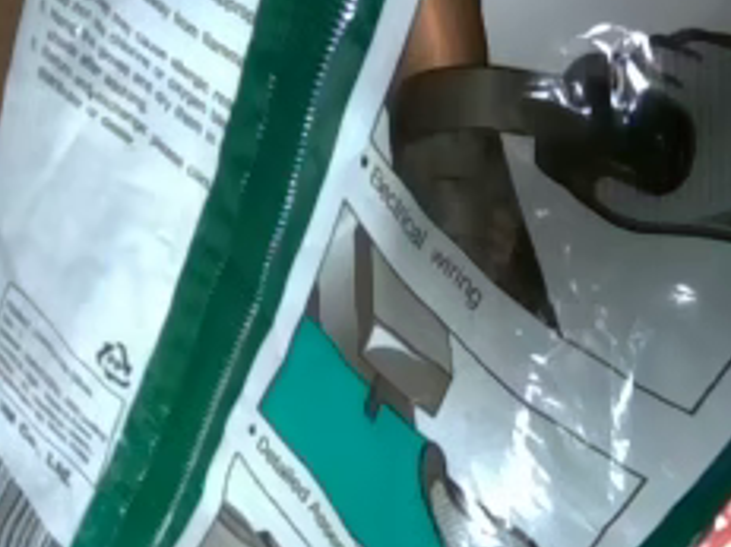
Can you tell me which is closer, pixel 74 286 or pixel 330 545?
pixel 330 545

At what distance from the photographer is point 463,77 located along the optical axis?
0.11 m

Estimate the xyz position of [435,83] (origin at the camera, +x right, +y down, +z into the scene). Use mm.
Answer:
(8, -21, 111)

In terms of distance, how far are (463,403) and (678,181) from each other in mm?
37

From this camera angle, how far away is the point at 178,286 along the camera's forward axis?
155 mm

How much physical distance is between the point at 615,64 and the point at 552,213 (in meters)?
0.02

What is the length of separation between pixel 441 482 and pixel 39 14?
10.0 centimetres

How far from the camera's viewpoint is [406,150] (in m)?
0.12

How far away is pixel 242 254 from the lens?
0.14 meters

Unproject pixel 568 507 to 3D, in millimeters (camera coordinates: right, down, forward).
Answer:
(22, 25, 113)

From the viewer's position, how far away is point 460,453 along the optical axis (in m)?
0.12

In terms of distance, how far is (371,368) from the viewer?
0.418 ft

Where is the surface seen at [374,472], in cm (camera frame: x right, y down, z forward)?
(0.1, 2.5, 13.1)

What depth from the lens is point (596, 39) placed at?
9.6cm

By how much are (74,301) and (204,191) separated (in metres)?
0.04

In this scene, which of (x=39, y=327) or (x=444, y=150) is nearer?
(x=444, y=150)

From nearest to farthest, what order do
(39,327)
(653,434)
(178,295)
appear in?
(653,434) < (178,295) < (39,327)

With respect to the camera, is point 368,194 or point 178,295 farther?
point 178,295

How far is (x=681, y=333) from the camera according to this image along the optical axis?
0.10m

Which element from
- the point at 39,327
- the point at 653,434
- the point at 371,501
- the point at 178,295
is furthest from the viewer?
the point at 39,327

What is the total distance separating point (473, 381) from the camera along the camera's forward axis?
11.6cm
